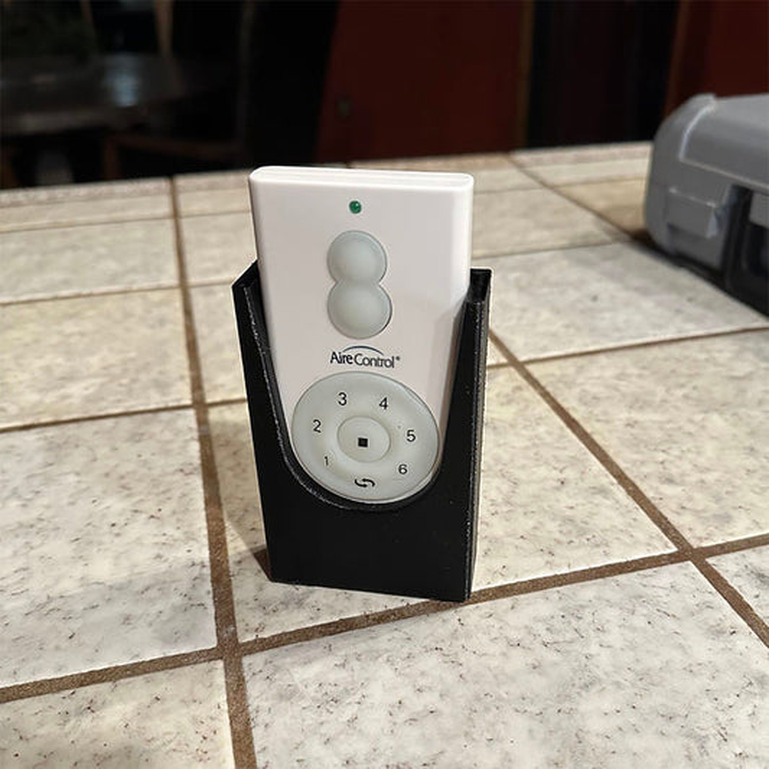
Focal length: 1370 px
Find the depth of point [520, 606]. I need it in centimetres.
39.7 centimetres

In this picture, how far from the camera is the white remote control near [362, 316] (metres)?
0.360 metres

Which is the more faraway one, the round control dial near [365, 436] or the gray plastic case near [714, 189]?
The gray plastic case

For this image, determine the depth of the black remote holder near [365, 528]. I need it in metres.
0.389 metres

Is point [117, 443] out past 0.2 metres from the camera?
Yes

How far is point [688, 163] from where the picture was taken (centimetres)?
63.6 centimetres

